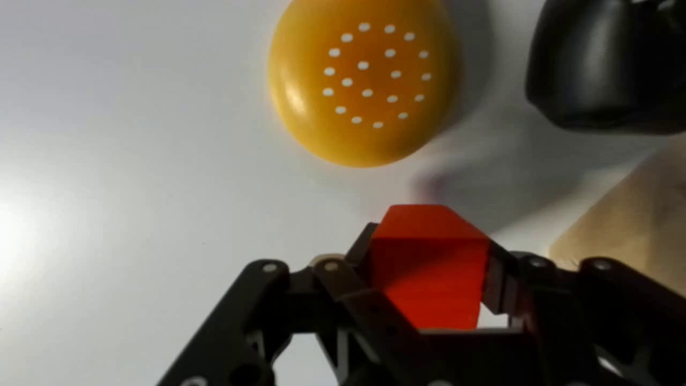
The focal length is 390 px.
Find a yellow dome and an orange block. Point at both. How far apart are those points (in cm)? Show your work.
Yellow dome: pixel (364, 80), depth ≈ 13.1 cm
Orange block: pixel (429, 295), depth ≈ 14.8 cm
Difference in the image plane ≈ 8.0 cm
Depth difference = 14.8 − 13.1 = 1.7 cm
Total distance = √(difference in the image plane² + depth difference²) = √(8.0² + 1.7²) = 8.2 cm
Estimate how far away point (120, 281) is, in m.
0.194
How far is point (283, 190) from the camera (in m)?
0.174
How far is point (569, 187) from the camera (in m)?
0.181
